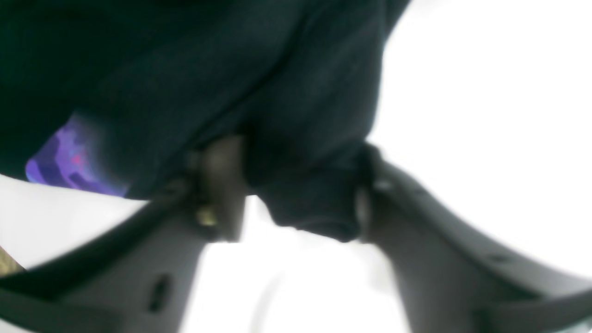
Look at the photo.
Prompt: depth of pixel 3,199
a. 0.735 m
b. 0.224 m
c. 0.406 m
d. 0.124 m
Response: b.

